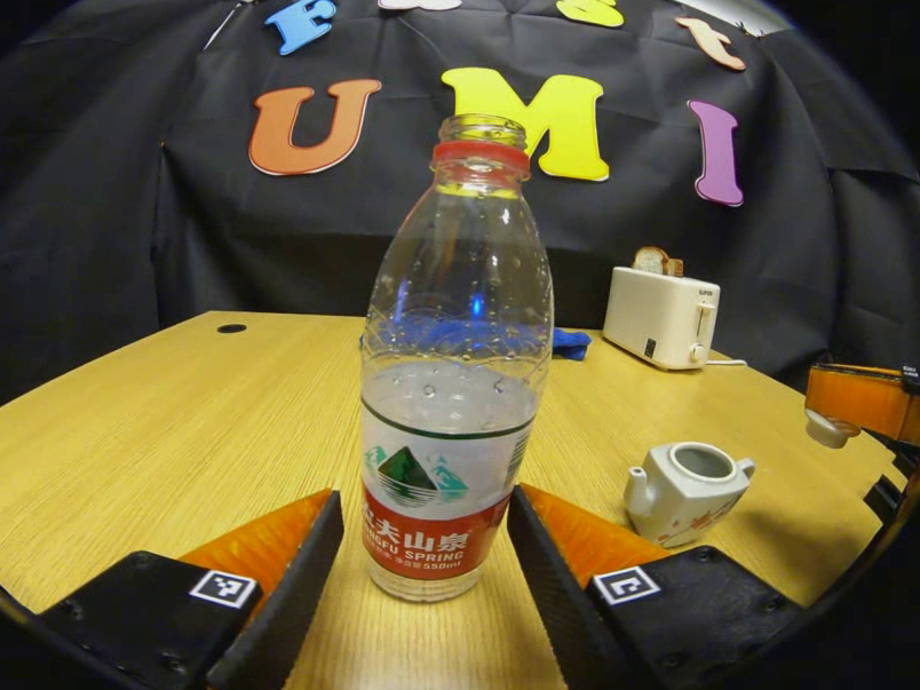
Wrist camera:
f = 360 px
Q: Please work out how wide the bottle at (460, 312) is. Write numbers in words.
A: six centimetres
